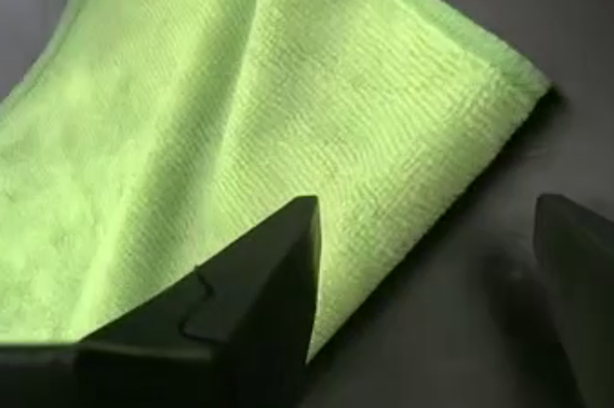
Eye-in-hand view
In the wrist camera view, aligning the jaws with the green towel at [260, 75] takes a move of 46 millimetres to the left and 8 millimetres up.
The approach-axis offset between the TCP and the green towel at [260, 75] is 75 millimetres.
